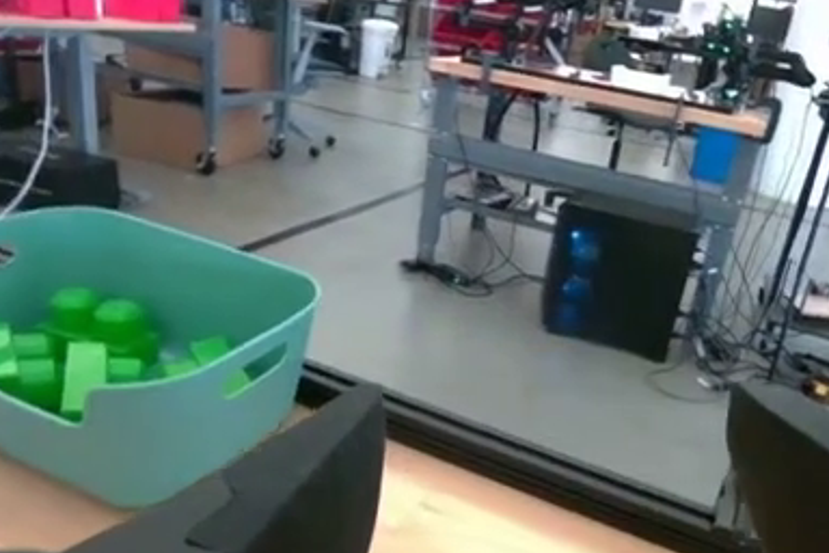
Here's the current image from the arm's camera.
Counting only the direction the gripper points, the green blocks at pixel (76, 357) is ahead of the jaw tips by 22 centimetres.
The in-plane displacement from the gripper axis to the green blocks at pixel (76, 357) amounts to 22 centimetres left and 10 centimetres down.
